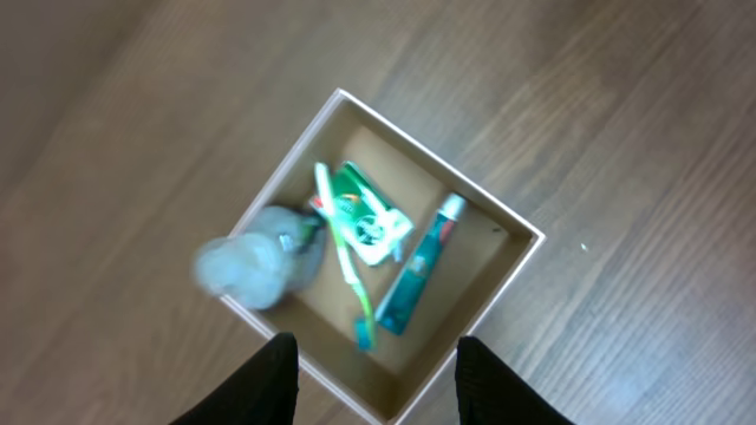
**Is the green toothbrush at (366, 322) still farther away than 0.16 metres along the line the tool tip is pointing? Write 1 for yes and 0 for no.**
1

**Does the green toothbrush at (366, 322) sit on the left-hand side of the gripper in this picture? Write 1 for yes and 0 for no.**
1

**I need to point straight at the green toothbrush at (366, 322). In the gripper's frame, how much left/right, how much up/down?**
left by 0.013 metres / down by 0.189 metres

